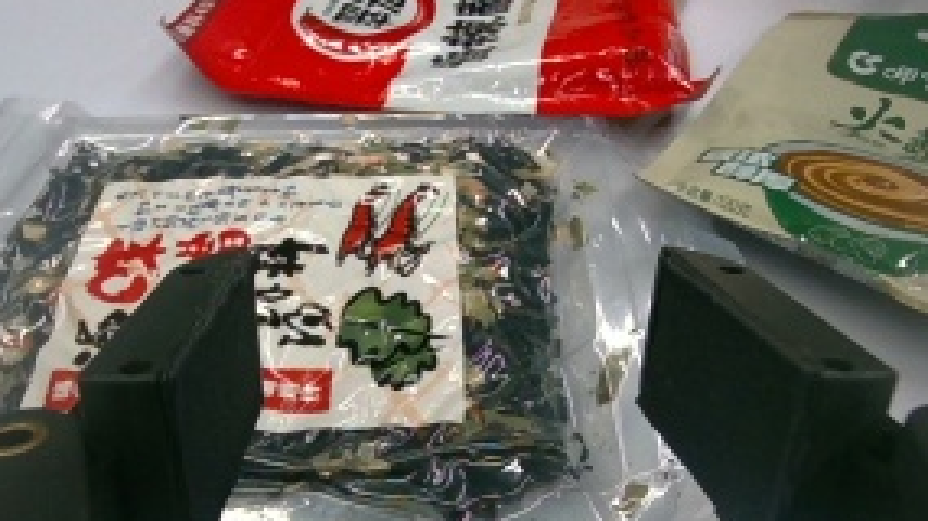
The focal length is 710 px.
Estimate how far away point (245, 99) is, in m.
0.292
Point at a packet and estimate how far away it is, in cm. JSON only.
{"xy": [428, 27], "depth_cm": 30.9}
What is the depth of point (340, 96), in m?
0.275
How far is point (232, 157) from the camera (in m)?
0.249
